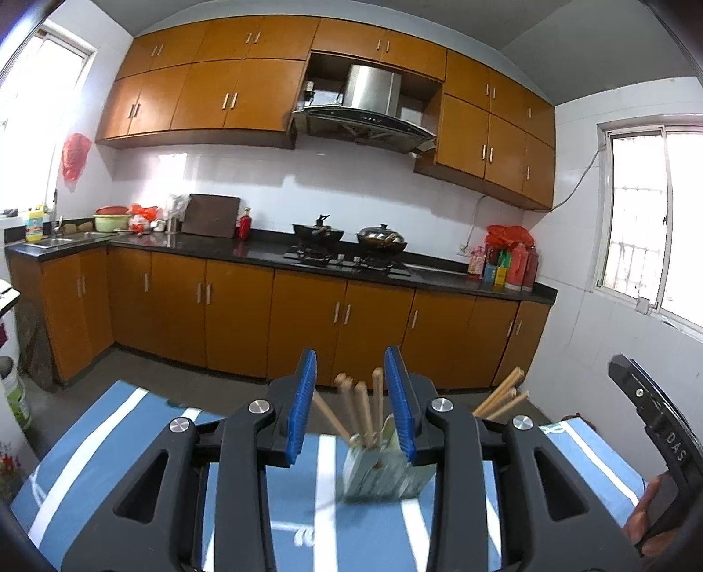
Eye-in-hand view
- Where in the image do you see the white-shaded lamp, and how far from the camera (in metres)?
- This image doesn't seem to have a white-shaded lamp in it.
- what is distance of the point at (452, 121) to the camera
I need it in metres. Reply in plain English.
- About 1.44m from the camera.
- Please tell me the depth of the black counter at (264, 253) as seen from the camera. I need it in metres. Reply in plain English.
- Around 1.44m.
